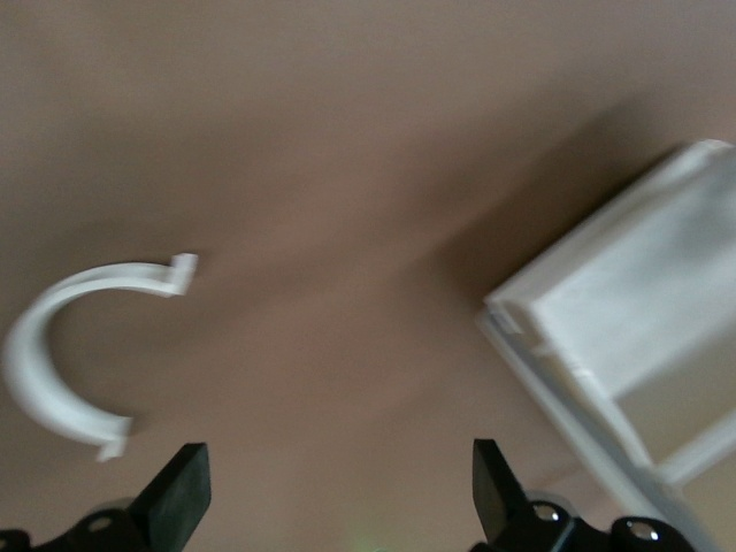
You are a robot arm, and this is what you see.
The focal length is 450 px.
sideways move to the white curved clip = 10.1 in left.
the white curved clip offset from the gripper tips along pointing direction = 7.3 in.
